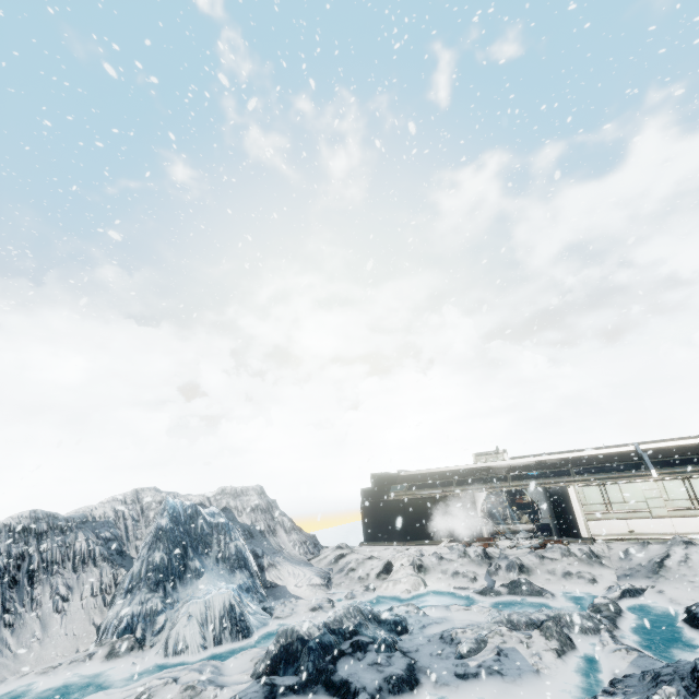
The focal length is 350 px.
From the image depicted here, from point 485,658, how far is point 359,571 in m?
10.7

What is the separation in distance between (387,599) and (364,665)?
25.6 ft

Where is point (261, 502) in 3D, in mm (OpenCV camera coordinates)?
(-6155, 10743, 24469)

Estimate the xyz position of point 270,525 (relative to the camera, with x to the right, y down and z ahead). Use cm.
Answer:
(-530, 1180, 2338)

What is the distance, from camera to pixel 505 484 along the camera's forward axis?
2236 centimetres

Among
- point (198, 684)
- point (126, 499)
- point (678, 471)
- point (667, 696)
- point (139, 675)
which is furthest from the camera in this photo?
point (126, 499)

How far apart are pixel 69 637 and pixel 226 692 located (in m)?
9.11

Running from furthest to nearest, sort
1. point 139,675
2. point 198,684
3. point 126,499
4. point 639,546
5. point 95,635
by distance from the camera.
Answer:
point 126,499, point 639,546, point 95,635, point 139,675, point 198,684

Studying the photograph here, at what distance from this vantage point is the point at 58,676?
11.4 m

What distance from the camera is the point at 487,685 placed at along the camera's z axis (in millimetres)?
8648

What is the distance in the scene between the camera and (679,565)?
46.8ft

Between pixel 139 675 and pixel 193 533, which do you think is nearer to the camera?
pixel 139 675

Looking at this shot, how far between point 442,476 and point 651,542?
468 inches

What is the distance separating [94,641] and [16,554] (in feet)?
17.5

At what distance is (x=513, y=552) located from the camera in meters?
19.2

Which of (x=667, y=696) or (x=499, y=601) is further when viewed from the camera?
(x=499, y=601)

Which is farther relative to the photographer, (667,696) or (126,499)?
(126,499)

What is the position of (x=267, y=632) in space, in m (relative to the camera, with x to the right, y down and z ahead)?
(-3.20, 11.00, 13.57)

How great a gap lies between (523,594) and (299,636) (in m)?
9.78

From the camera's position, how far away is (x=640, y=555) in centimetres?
1588

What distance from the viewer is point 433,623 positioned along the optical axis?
12531mm

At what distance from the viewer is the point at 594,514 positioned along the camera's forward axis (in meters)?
19.2

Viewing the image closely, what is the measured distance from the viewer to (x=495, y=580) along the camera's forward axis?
16.5m
